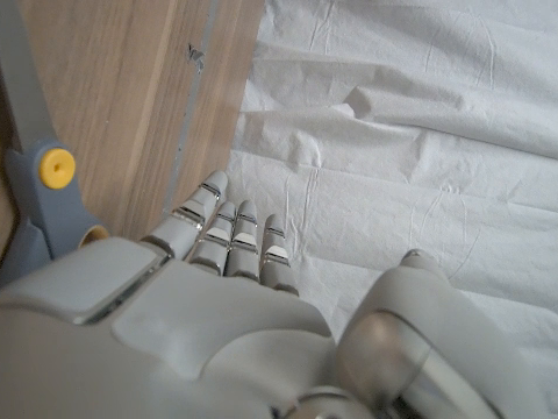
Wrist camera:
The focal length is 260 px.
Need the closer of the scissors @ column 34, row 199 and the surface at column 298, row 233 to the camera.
scissors @ column 34, row 199
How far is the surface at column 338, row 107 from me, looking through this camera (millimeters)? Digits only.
562
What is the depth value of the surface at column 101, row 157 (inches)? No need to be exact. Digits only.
7
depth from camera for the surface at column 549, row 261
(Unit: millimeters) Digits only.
549
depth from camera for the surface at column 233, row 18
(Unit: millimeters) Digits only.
379
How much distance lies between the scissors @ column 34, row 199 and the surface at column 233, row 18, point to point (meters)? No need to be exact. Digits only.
0.36
